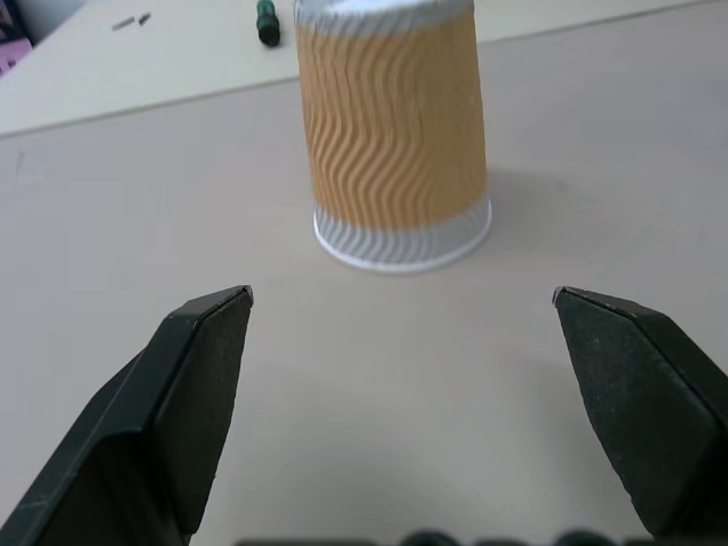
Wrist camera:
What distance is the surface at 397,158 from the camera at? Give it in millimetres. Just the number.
144
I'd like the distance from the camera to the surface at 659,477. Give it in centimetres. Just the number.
7
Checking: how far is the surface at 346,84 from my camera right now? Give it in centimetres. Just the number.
14
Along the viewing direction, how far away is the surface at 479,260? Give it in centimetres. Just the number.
18
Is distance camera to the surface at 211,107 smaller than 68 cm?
yep
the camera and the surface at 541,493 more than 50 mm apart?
yep
